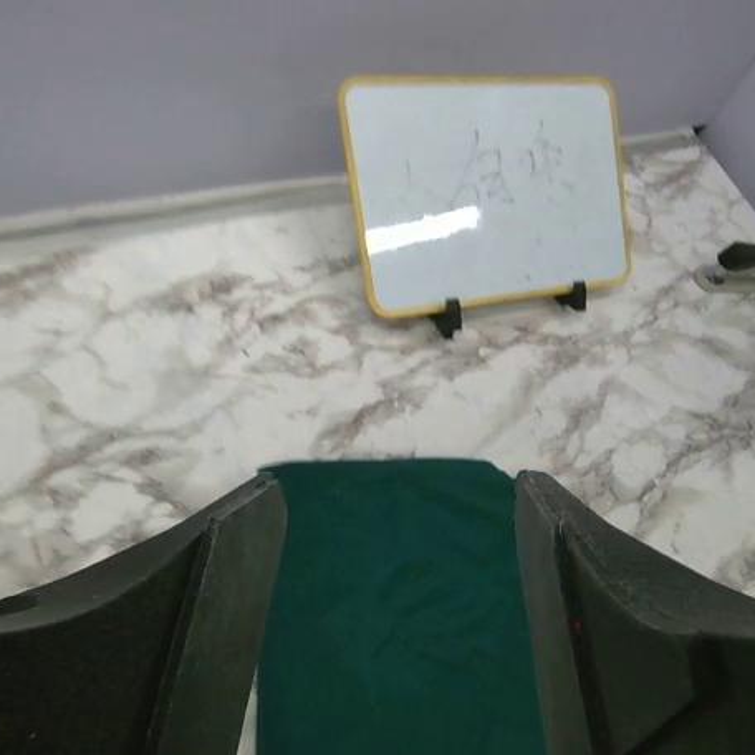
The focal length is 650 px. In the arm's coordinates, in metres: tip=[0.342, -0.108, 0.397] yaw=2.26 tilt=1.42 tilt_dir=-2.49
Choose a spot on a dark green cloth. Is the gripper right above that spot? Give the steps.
Dark green cloth: pixel (396, 669)
Spot straight below the gripper: (302, 684)
Gap right in the image ≈ 0.059 m
Gap up in the image ≈ 0.009 m
Image right, in the arm's axes = (cos(yaw), sin(yaw)) = (cos(2.26), sin(2.26)) = (-0.636, 0.772)
Image up, in the arm's axes = (-sin(yaw), cos(yaw)) = (-0.772, -0.636)
Move = gap right × image right + gap up × image up = 0.059 × (-0.636, 0.772) + 0.009 × (-0.772, -0.636) = (-0.044, 0.040) m
New position = tip + move = (0.342, -0.108) + (-0.044, 0.040) = (0.298, -0.068) m
Distance to move = √((-0.044)² + 0.040²) = 0.059 m
Lined up (within 0.02 m)? 0.059 ≥ 0.02, so no
